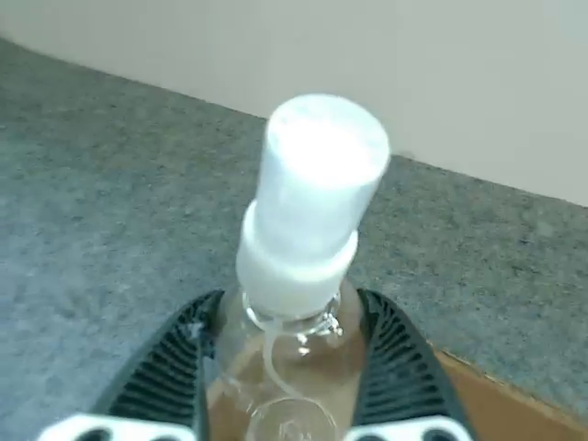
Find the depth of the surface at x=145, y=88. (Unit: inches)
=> Somewhere near 15.1 in.
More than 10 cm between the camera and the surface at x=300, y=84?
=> Yes
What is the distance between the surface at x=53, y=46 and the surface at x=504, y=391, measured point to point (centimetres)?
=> Somewhere around 49.5 cm.
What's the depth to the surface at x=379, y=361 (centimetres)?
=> Estimated at 9.2 cm.
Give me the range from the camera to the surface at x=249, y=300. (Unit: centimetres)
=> The camera is 10.2 cm from the surface at x=249, y=300.
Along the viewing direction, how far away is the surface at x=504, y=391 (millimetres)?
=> Around 143 mm.
